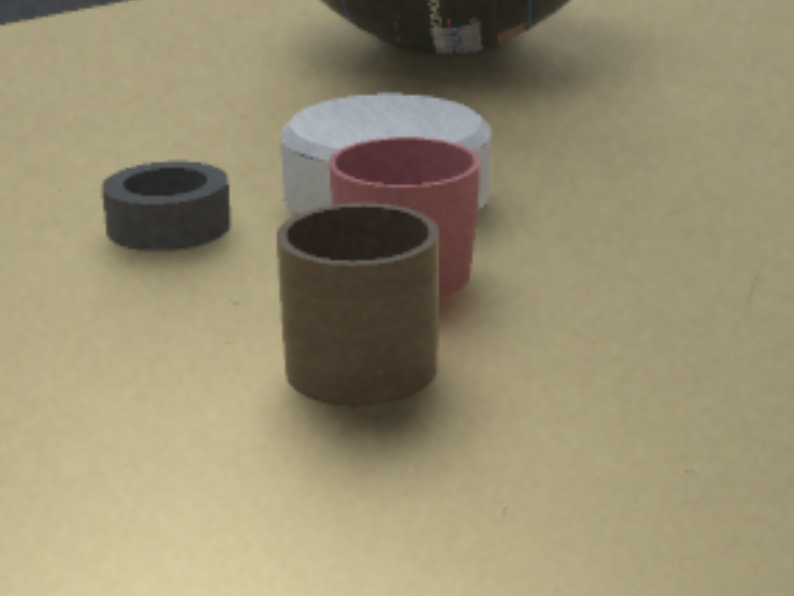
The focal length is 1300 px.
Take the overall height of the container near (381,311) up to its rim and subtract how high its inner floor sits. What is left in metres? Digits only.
0.038
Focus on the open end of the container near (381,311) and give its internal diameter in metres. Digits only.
0.043
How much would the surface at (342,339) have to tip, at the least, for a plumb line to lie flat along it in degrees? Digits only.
1
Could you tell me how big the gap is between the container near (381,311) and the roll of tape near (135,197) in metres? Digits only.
0.095
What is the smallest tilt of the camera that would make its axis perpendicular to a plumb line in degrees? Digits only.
25
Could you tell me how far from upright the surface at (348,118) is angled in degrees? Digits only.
90
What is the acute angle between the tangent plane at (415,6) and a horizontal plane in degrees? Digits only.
49
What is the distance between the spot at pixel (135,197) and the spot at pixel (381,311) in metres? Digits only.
0.157
